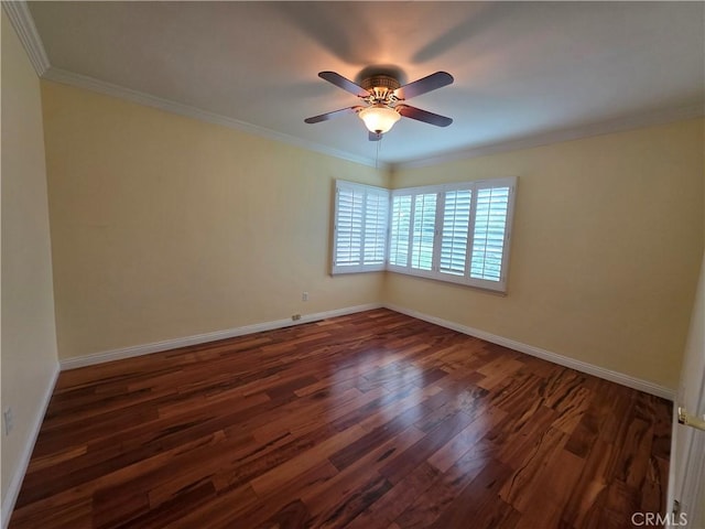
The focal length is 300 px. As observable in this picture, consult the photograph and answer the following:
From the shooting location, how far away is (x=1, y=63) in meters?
1.42

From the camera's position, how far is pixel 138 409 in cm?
205

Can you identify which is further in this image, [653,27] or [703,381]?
[653,27]

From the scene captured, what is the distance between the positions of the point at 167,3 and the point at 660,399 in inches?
173

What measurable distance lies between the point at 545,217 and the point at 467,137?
3.96ft

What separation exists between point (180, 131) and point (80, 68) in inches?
29.8

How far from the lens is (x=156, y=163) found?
2.75 m

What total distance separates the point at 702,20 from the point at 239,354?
12.6ft

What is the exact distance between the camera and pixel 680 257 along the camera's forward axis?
2416 millimetres

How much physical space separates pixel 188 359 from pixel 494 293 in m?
3.40

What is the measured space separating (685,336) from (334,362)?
2.96 meters

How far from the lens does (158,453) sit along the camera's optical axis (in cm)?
168

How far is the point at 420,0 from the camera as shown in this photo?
141cm

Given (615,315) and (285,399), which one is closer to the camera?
(285,399)

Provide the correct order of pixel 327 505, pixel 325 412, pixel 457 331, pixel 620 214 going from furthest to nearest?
pixel 457 331
pixel 620 214
pixel 325 412
pixel 327 505

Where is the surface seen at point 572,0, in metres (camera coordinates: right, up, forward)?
(1.01, 1.21, 1.37)

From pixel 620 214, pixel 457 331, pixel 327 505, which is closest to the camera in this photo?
pixel 327 505

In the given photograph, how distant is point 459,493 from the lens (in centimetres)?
152

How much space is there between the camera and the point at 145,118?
2648mm

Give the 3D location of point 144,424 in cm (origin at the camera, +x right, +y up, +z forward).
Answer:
(-133, -103, 191)

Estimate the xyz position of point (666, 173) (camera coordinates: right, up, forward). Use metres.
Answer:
(2.60, 0.75, 2.46)

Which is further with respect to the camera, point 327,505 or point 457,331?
point 457,331

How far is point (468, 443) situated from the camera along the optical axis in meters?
1.87
